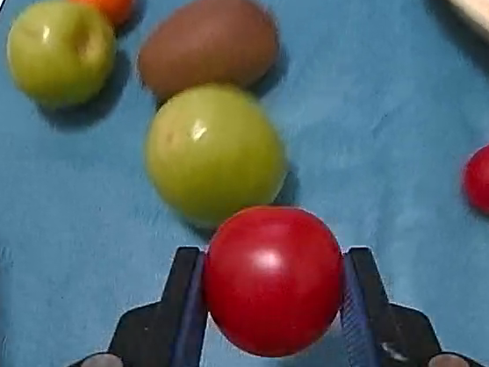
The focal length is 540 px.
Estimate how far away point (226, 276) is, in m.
0.108
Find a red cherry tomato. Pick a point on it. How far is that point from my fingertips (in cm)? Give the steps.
Where the fingertips would meet: at (272, 278), depth ~ 12.9 cm
Red cherry tomato: at (275, 275), depth ~ 10.6 cm
Ahead = object depth - fingertip depth = 10.6 - 12.9 = -2.3 cm
Right of the fingertips ~ 0.0 cm
Down from the fingertips ~ -0.7 cm
Straight-line distance = sqrt(ahead**2 + right**2 + down**2) = sqrt((-2.3)**2 + 0.0**2 + (-0.7)**2) = 2.4 cm
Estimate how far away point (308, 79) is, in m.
0.247
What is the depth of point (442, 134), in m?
0.224
